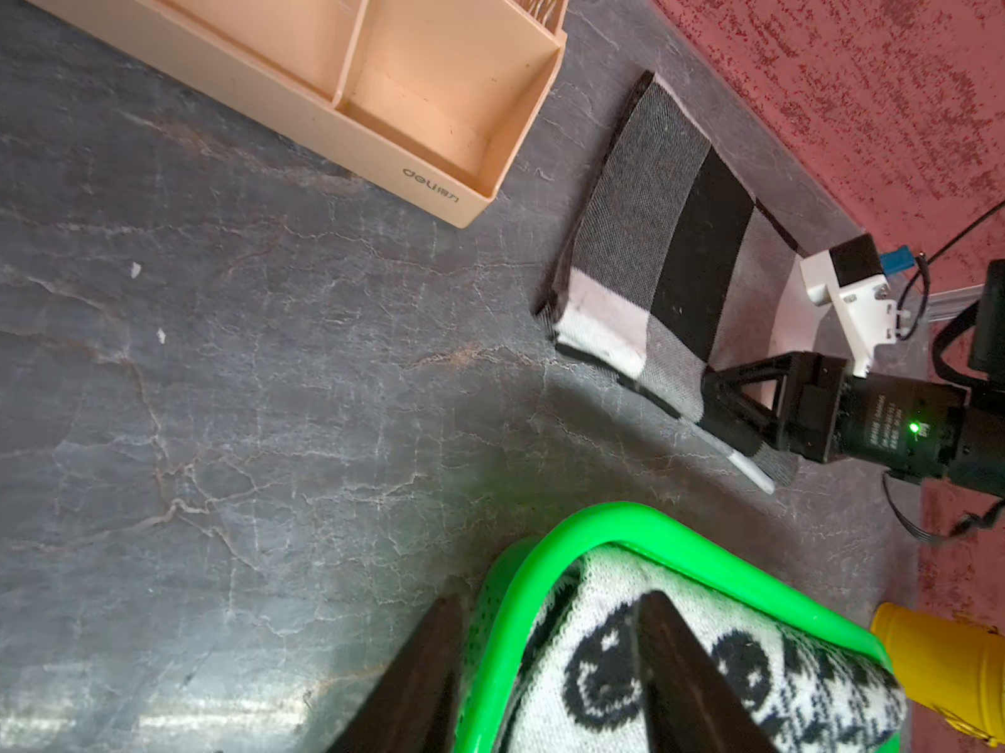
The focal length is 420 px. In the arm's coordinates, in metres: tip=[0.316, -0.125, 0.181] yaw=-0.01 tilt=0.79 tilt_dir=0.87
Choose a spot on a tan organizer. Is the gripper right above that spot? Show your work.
Tan organizer: at (406, 87)
Going straight down, the gripper lands at: (387, 498)
Offset right in the picture: about -0.001 m
Offset up in the picture: about 0.224 m
Picture right, in the arm's axes = (cos(yaw), sin(yaw)) = (cos(-0.01), sin(-0.01)) = (1.000, -0.010)
Picture up, in the arm's axes = (-sin(yaw), cos(yaw)) = (0.010, 1.000)
Move = offset right * picture right + offset up * picture up = -0.001 * (1.000, -0.010) + 0.224 * (0.010, 1.000) = (0.001, 0.224) m
Target = tip + move = (0.316, -0.125) + (0.001, 0.224) = (0.317, 0.099) m
Length of the move = sqrt(0.001^2 + 0.224^2) = 0.224 m
Lined up (within 0.02 m)? 0.224 >= 0.02, so no
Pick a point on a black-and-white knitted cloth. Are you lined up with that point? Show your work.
Black-and-white knitted cloth: at (825, 701)
Going straight down, the gripper lands at: (387, 498)
Offset right in the picture: about 0.256 m
Offset up in the picture: about -0.132 m
Picture right, in the arm's axes = (cos(yaw), sin(yaw)) = (cos(-0.01), sin(-0.01)) = (1.000, -0.010)
Picture up, in the arm's axes = (-sin(yaw), cos(yaw)) = (0.010, 1.000)
Move = offset right * picture right + offset up * picture up = 0.256 * (1.000, -0.010) + (-0.132) * (0.010, 1.000) = (0.255, -0.135) m
Target = tip + move = (0.316, -0.125) + (0.255, -0.135) = (0.571, -0.260) m
Length of the move = sqrt(0.255^2 + (-0.135)^2) = 0.289 m
Lined up (within 0.02 m)? 0.289 >= 0.02, so no
